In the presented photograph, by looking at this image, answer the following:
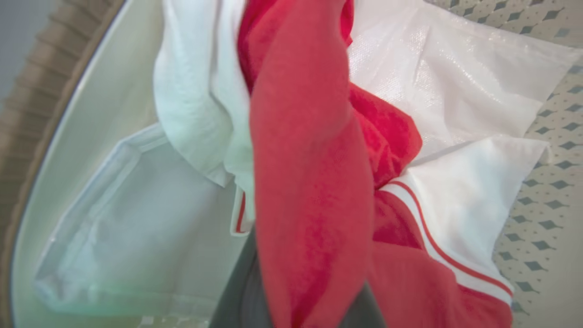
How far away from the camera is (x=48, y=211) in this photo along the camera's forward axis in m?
0.154

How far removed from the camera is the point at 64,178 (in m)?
0.155
